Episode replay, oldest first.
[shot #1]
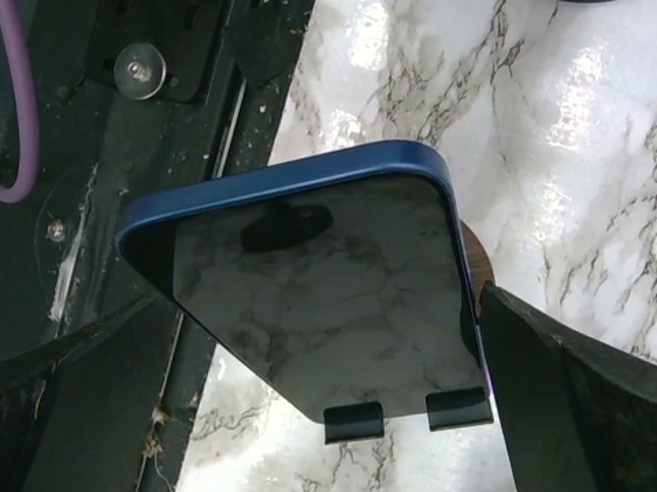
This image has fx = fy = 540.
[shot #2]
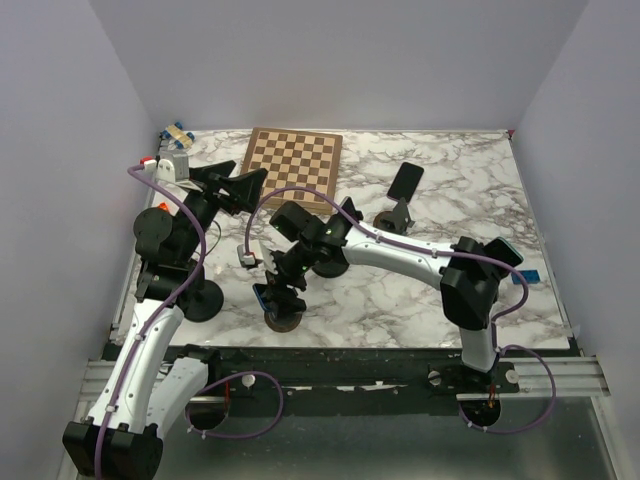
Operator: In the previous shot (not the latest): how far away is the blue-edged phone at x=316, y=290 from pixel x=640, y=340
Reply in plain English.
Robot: approx 18.3 cm
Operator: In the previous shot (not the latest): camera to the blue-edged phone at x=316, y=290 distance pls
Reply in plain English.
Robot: The depth is 12.9 cm.
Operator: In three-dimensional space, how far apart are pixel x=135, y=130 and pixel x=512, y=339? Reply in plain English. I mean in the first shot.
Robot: approx 24.0 cm
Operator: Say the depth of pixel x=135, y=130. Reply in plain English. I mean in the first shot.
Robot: It's about 29.0 cm away.
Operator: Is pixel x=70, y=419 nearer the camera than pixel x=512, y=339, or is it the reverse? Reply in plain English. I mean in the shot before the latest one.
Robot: Pretty sure it's pixel x=70, y=419.
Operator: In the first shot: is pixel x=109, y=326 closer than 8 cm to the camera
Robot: no
